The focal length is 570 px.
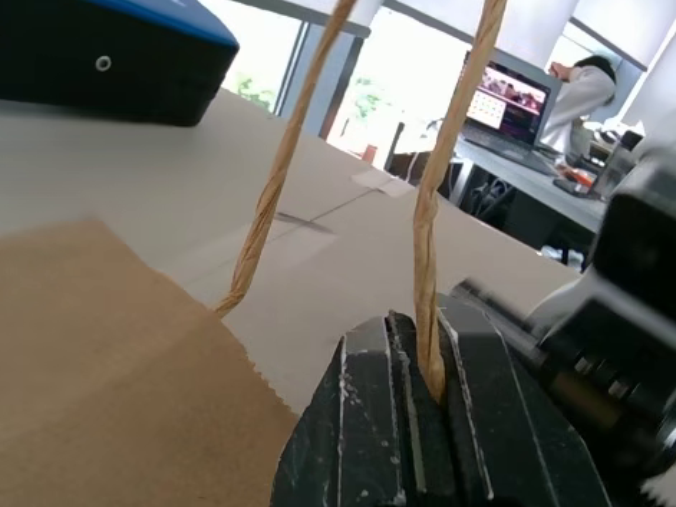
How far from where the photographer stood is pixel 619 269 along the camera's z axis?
13.4 centimetres

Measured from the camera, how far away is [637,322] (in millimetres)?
142

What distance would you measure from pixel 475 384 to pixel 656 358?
0.330ft

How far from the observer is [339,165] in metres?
0.672

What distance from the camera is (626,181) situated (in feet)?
0.400

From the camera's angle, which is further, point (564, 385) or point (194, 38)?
point (194, 38)

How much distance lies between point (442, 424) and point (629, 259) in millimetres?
89

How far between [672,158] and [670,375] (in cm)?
5.7

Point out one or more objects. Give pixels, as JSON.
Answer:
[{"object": "blue case", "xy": [39, 32]}]

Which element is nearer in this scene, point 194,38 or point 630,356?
point 630,356

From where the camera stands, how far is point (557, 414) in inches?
2.47

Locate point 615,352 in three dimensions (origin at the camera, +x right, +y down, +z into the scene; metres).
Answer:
(0.073, 0.026, 0.145)

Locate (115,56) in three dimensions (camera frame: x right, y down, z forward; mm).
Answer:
(-181, -160, 477)

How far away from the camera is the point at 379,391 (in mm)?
66

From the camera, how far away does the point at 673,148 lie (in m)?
0.117

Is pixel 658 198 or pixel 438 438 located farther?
pixel 658 198

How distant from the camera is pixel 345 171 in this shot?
65.8cm
